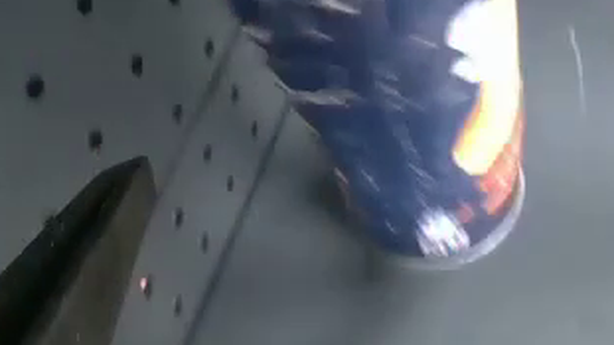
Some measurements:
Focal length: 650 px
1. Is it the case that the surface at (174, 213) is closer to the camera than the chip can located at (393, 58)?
Nope
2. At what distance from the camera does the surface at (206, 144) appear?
22.2 cm
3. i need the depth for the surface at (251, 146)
25.0 cm
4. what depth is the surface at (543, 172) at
23.8 cm
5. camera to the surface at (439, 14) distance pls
11.9 cm
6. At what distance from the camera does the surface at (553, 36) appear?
27.2 cm
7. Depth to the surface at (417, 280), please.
22.6 cm
